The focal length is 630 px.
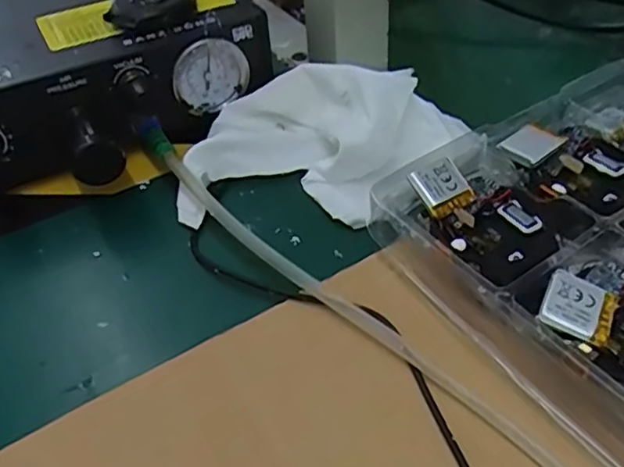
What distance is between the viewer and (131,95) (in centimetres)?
32.9

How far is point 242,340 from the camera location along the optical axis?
0.882 ft

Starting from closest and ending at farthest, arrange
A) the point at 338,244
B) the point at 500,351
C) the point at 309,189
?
1. the point at 500,351
2. the point at 338,244
3. the point at 309,189

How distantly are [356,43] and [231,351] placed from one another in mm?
214

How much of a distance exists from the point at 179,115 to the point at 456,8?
0.340 m

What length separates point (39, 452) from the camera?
0.785ft

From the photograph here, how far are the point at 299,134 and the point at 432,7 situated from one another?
28.1 centimetres

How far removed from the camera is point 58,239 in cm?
31.6

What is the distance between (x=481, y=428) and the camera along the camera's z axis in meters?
0.246

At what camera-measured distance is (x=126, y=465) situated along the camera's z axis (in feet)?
0.861

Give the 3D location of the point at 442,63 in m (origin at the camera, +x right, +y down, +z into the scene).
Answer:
(0.127, -0.166, 0.612)

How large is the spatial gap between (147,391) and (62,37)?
23.0cm

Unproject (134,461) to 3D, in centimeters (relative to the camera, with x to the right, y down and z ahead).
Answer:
(-7.5, 9.6, 26.4)

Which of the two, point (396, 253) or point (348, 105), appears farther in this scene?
point (348, 105)

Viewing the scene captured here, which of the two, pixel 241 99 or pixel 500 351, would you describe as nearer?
pixel 500 351

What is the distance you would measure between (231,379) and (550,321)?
0.441 ft

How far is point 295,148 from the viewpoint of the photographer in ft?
1.178

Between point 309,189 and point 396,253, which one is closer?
point 396,253

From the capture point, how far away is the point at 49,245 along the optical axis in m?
0.313

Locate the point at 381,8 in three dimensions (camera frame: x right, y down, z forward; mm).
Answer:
(42, -137, 382)

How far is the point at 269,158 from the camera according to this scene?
35.2 cm

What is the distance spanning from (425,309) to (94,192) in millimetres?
188

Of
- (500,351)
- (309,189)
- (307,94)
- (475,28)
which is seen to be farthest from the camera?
(475,28)
